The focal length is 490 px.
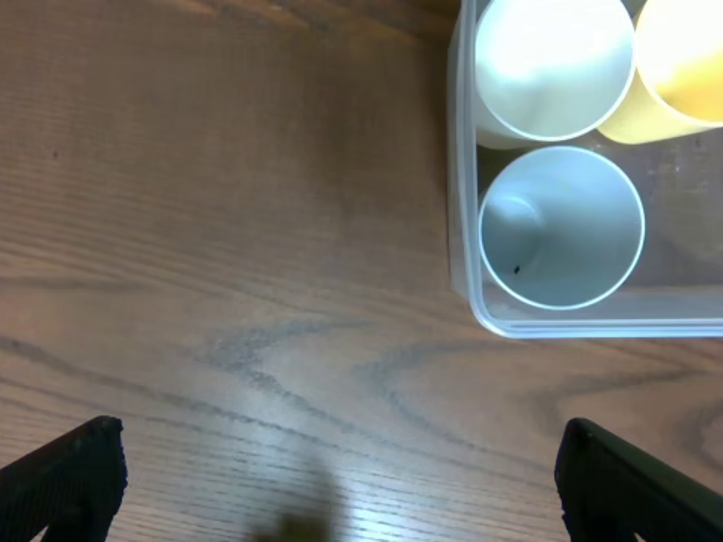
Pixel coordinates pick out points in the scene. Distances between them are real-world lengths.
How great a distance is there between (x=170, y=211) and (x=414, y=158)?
0.161 m

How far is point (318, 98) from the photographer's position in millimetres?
311

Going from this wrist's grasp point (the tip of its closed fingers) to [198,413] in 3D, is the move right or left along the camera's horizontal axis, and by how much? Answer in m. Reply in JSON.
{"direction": "left", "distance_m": 0.101}

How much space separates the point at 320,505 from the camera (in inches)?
12.54

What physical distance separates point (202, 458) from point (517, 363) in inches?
8.44

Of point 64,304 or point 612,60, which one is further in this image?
point 64,304

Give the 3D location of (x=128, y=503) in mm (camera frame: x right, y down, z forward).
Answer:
(-155, 155, 314)

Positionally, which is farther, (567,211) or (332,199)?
(332,199)

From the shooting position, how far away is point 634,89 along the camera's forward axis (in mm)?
237

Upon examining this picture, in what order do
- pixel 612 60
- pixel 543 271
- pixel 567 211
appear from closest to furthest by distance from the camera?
pixel 612 60, pixel 567 211, pixel 543 271

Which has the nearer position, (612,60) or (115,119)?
(612,60)

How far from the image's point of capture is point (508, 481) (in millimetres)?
323

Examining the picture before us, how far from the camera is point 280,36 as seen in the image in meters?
0.309

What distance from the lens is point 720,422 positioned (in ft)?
1.071

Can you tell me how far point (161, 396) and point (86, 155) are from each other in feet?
0.540

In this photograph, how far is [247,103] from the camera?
1.016 ft

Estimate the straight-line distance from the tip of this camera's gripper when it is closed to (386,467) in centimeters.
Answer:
24.5

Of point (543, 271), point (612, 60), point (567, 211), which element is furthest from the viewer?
point (543, 271)

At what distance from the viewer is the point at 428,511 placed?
32.2 cm

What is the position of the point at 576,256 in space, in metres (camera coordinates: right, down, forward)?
(0.118, -0.008, 0.277)

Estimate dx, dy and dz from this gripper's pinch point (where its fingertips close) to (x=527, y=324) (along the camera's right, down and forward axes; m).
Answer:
(0.083, -0.009, 0.136)

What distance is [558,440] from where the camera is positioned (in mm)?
323

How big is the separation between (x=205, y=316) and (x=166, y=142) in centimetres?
11.6

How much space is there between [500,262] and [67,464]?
276 millimetres

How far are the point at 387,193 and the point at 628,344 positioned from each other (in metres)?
0.183

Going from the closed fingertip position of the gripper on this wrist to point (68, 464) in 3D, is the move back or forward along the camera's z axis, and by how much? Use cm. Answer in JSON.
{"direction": "back", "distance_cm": 1.9}

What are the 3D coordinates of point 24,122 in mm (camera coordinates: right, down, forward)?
(-220, -97, 304)
